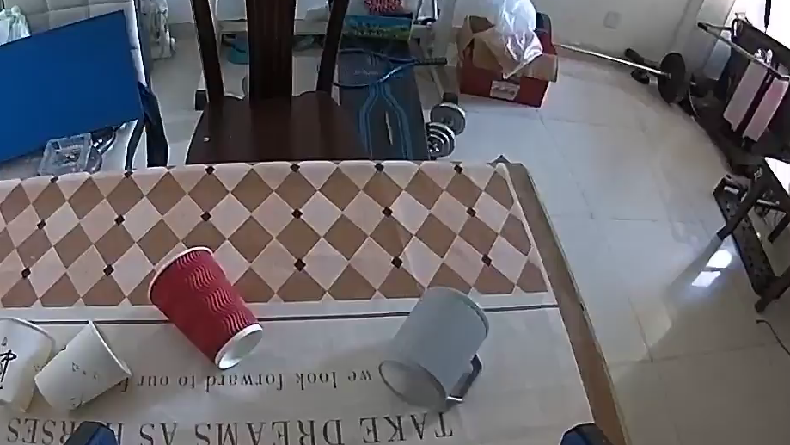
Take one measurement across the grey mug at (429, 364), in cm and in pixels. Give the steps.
Actual size ≈ 13.0 cm
Edge pixels: (406, 403), (470, 297)
Apparent size = √((470 - 406)² + (403 - 297)²) = 124 px
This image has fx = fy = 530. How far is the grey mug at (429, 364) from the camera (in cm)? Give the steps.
Distance = focal length × actual size / apparent size = 530 × 13.0 / 124 = 55.6 cm
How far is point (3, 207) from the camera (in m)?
0.683
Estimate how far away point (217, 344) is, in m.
0.524
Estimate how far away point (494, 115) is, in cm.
212.1
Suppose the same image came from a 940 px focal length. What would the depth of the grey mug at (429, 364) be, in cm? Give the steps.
Distance = focal length × actual size / apparent size = 940 × 13.0 / 124 = 98.5 cm
